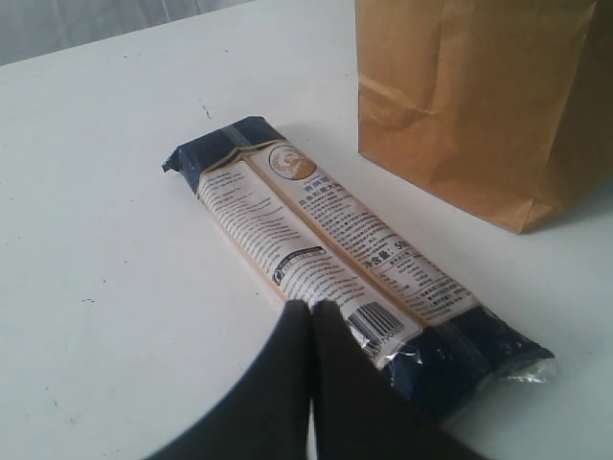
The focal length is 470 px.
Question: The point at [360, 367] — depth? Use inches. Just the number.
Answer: 3.3

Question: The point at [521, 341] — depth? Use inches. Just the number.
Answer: 8.7

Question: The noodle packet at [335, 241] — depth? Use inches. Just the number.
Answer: 10.9

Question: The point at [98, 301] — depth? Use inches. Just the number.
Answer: 11.7

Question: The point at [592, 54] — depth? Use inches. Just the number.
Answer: 8.7

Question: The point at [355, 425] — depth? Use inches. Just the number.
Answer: 2.6

